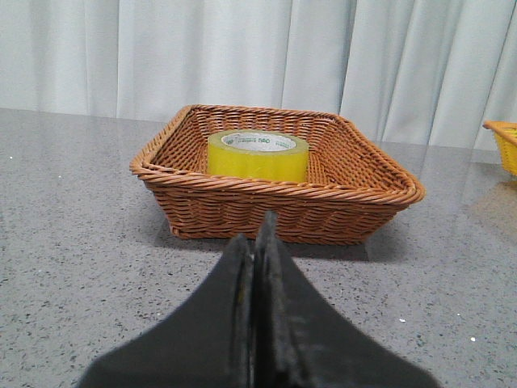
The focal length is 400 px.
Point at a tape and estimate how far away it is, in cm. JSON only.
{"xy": [245, 153], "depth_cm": 38.6}
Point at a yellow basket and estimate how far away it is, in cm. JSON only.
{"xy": [505, 131], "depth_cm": 59.5}
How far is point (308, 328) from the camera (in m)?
0.067
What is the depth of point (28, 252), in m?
0.306
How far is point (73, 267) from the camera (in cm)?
29.3
